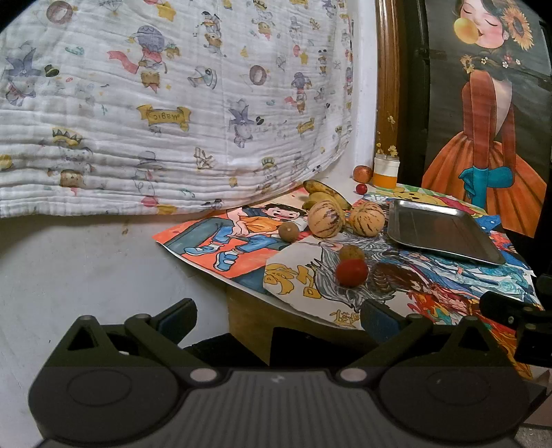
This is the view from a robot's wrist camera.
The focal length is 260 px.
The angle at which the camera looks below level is 20 deg.
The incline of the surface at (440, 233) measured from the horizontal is 3 deg.
